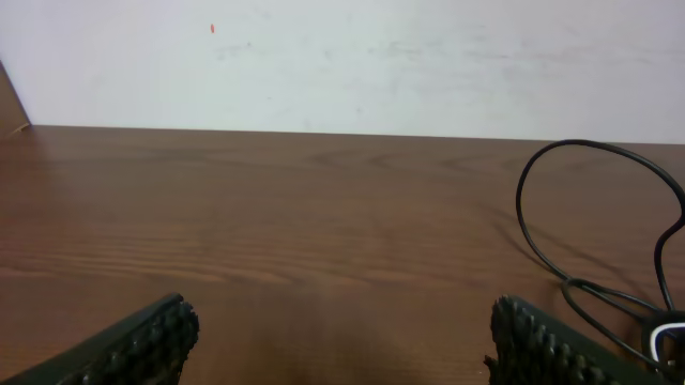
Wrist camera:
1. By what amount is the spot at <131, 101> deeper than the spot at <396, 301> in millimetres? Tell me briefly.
275 millimeters, approximately.
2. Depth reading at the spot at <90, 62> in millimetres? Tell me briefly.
Approximately 546 millimeters.
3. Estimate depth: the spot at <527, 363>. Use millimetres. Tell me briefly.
Approximately 81 millimeters.
